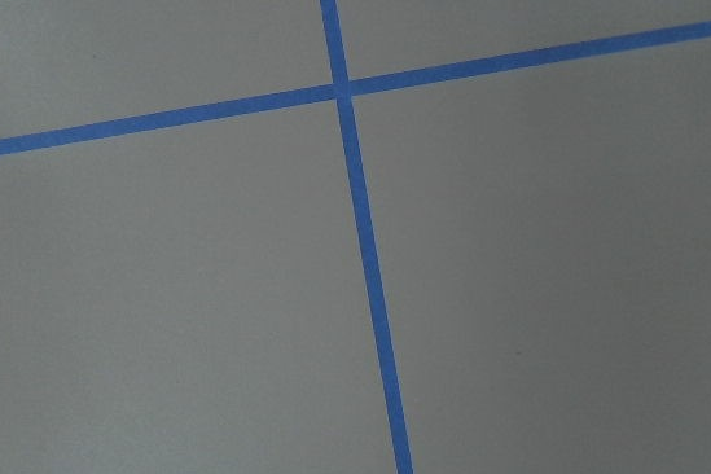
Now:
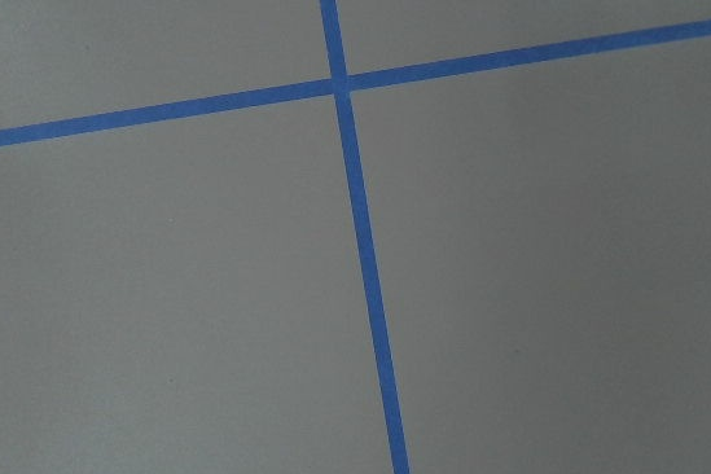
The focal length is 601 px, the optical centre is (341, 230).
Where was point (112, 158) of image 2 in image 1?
[118, 164]
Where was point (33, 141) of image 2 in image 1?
[42, 148]
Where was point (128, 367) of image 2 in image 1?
[136, 369]
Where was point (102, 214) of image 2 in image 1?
[110, 219]
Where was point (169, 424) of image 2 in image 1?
[176, 425]
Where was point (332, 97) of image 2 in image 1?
[334, 102]
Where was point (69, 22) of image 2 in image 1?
[76, 31]
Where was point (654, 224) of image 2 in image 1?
[657, 226]
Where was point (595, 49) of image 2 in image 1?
[595, 52]
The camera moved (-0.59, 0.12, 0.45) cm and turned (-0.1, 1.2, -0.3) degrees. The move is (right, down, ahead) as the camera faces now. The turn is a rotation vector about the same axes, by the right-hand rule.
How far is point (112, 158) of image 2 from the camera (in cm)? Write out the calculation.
Same point in image 1: (118, 164)
Lens distortion: small
Without the rotation = (118, 164) rotated by (0.1, -1.2, 0.3) degrees = (104, 161)
Parallax in x = 104 − 112 = -8 px, too small to triangulate
Depth ≈ 37.3 cm
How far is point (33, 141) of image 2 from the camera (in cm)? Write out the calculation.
Same point in image 1: (42, 148)
Lens distortion: small
Without the rotation = (42, 148) rotated by (0.1, -1.2, 0.3) degrees = (26, 144)
Parallax in x = 26 − 33 = -7 px, too small to triangulate
Depth ≈ 37.2 cm
